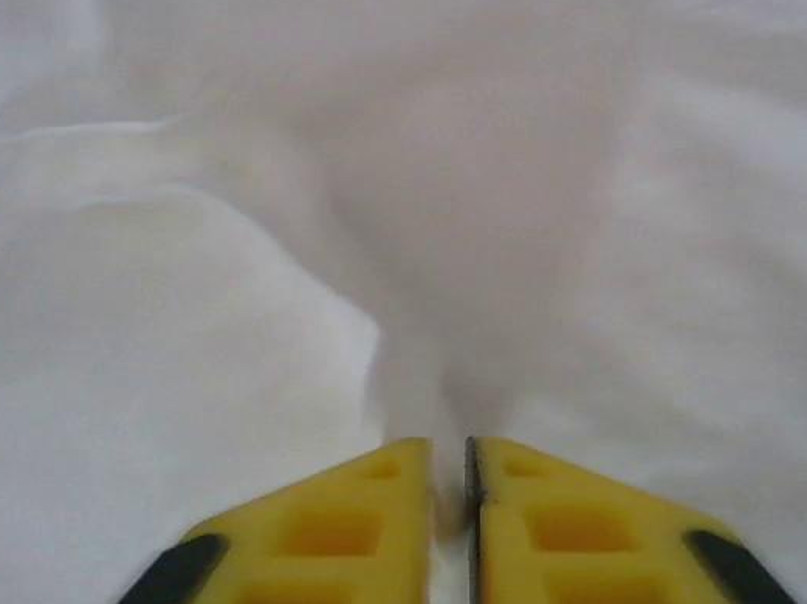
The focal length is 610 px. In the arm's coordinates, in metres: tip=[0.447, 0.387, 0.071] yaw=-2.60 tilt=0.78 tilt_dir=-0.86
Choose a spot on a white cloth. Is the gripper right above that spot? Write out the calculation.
White cloth: at (652, 177)
Spot straight below the gripper: (491, 456)
Offset right in the image ≈ 0.043 m
Offset up in the image ≈ 0.066 m
Image right, in the arm's axes = (cos(yaw), sin(yaw)) = (cos(-2.60), sin(-2.60)) = (-0.857, -0.516)
Image up, in the arm's axes = (-sin(yaw), cos(yaw)) = (0.516, -0.857)
Move = offset right · image right + offset up · image up = 0.043 · (-0.857, -0.516) + 0.066 · (0.516, -0.857) = (-0.003, -0.079) m
Target = tip + move = (0.447, 0.387) + (-0.003, -0.079) = (0.444, 0.308) m
Length of the move = √((-0.003)² + (-0.079)²) = 0.079 m
Lined up (within 0.02 m)? 0.079 ≥ 0.02, so no
